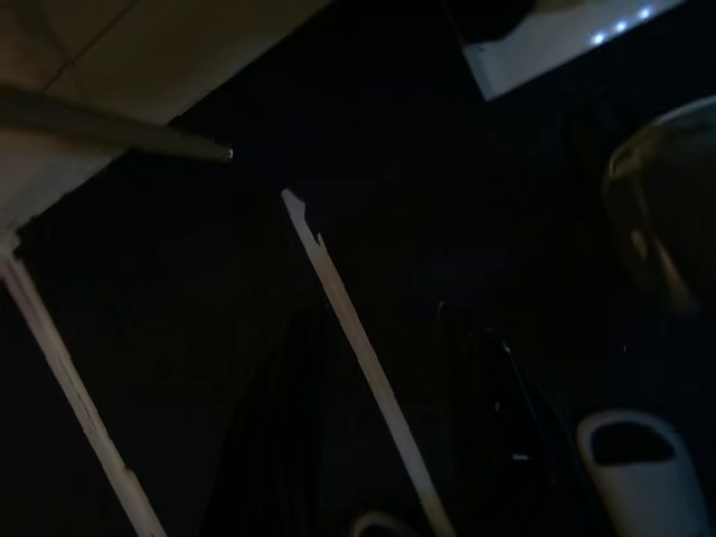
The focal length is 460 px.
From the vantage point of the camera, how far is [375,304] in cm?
67.2

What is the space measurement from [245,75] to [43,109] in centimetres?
26.7

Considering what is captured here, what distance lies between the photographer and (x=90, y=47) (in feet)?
2.562

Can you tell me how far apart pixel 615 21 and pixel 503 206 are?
23.5 cm

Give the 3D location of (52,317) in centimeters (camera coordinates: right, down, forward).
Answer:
(-61.0, 10.0, 89.0)

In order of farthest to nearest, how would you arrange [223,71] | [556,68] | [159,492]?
[159,492] → [223,71] → [556,68]

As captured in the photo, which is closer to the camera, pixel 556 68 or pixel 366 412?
pixel 556 68

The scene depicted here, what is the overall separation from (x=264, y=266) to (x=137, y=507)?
0.607 meters

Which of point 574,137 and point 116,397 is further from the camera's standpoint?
point 116,397

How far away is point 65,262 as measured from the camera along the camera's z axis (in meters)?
0.867

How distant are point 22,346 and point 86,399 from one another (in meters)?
0.187

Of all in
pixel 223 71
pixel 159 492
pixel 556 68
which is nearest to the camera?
pixel 556 68

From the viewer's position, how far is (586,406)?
0.603 metres

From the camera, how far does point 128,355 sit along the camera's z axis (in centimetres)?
85.2

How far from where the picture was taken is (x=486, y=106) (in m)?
0.562

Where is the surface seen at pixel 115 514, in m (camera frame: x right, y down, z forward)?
(-0.512, 0.517, 0.940)

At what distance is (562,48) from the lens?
1.714 ft

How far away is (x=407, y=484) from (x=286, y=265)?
399mm

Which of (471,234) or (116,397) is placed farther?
(116,397)

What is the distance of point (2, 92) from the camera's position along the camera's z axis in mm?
457

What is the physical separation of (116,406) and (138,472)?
0.143m

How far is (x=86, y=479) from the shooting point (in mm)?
942

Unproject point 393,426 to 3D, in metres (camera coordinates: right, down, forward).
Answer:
(0.050, 0.250, 0.708)
